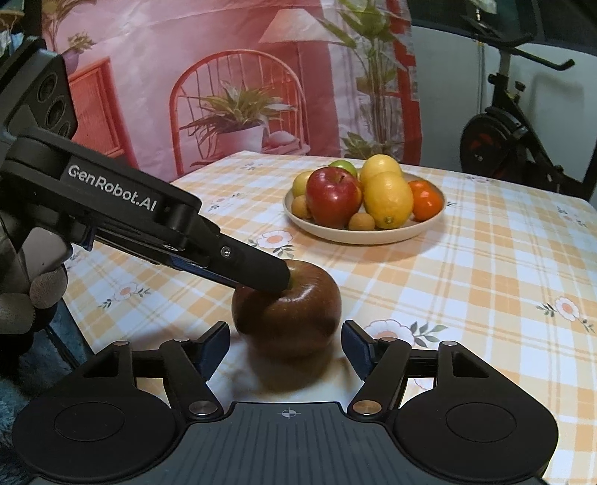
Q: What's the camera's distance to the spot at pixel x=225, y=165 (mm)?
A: 623
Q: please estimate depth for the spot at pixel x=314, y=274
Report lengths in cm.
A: 13.7
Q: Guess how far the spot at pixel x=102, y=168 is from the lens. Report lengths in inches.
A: 2.8
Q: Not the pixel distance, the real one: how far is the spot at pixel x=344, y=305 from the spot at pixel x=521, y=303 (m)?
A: 0.154
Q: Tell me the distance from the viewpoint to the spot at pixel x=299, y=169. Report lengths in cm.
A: 51.3
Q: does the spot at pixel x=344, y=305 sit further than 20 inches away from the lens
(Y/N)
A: N.
